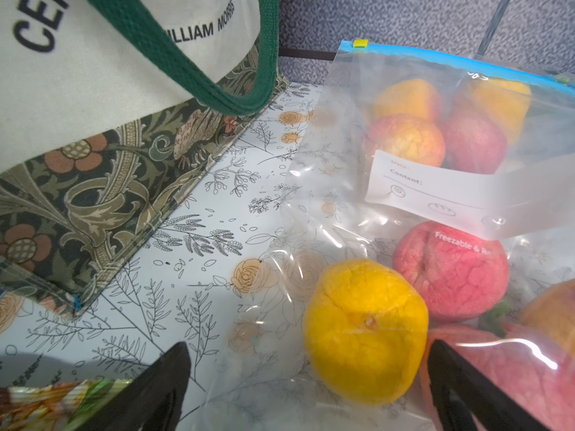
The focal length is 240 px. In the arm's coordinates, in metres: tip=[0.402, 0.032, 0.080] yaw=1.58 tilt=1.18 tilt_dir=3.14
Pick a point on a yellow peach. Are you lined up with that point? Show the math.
Yellow peach: at (364, 332)
Going straight down, the gripper lands at: (305, 362)
Gap right in the image ≈ 0.026 m
Gap up in the image ≈ 0.009 m
Image right, in the arm's axes = (cos(yaw), sin(yaw)) = (cos(1.58), sin(1.58)) = (-0.009, 1.000)
Image up, in the arm's axes = (-sin(yaw), cos(yaw)) = (-1.000, -0.009)
Move = gap right × image right + gap up × image up = 0.026 × (-0.009, 1.000) + 0.009 × (-1.000, -0.009) = (-0.009, 0.026) m
Target = tip + move = (0.402, 0.032) + (-0.009, 0.026) = (0.393, 0.058) m
Length of the move = √((-0.009)² + 0.026²) = 0.028 m
Lined up (within 0.02 m)? 0.028 ≥ 0.02, so no
